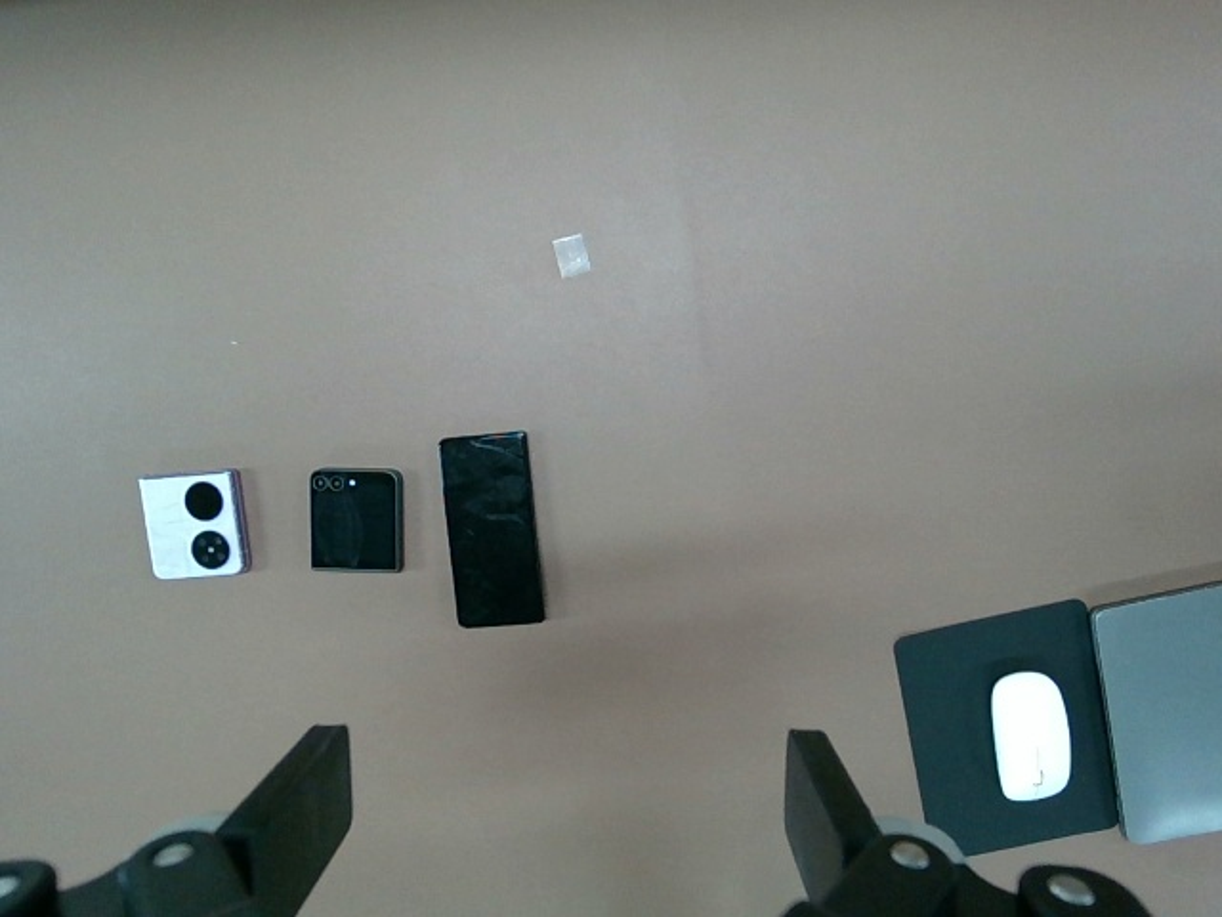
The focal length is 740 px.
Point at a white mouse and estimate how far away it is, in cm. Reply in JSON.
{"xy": [1030, 736], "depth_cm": 61.0}
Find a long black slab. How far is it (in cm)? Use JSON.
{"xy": [491, 528], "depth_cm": 59.8}
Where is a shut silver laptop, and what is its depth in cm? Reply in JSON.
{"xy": [1165, 705], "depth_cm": 61.1}
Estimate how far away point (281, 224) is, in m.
0.58
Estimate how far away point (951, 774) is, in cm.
62.4
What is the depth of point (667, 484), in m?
0.60
